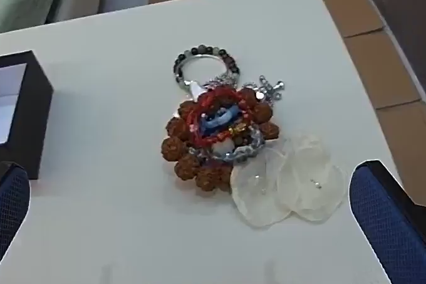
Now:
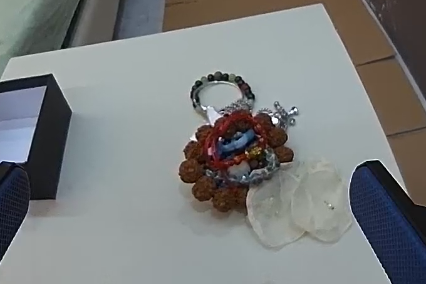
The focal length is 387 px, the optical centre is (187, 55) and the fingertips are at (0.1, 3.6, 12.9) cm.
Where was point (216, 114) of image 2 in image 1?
[199, 89]
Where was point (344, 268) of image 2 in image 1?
[334, 250]
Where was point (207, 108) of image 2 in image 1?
[190, 83]
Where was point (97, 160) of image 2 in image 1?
[79, 138]
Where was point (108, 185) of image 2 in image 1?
[91, 164]
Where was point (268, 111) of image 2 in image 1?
[253, 86]
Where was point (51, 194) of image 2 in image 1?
[34, 174]
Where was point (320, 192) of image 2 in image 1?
[307, 170]
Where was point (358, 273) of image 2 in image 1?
[348, 255]
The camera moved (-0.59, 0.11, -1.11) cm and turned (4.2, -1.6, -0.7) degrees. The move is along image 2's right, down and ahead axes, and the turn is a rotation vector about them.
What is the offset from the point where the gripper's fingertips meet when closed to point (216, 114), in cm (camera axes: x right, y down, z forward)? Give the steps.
Match in image 1: (199, 89)
Lens distortion: small
Without the rotation = (199, 89) rotated by (-4.2, 1.6, 0.7) degrees = (209, 118)
Shift in x = 209 - 216 = -7 px, too small to triangulate
Depth: about 35.9 cm
Right of the camera = (x - centre x) * depth / focal length = (216 - 187) * 35.9 / 387 = 2.7 cm
Down from the camera = (y - centre y) * depth / focal length = (114 - 55) * 35.9 / 387 = 5.5 cm
From the fingertips = (right, down, depth) - fingertips = (2.7, 5.5, 35.9) - (0.1, 3.6, 12.9) = (2.6, 1.9, 23.0) cm
Between the fingers? no
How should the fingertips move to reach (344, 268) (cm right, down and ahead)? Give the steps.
Match in image 1: (334, 250)
Lens distortion: too large to triangulate
Depth: about 22.7 cm
Right of the camera: about 11.1 cm
Down from the camera: about 15.1 cm
From the fingertips = (right, down, depth) - fingertips = (11.1, 15.1, 22.7) - (0.1, 3.6, 12.9) = (11.0, 11.5, 9.8) cm
Between the fingers? no
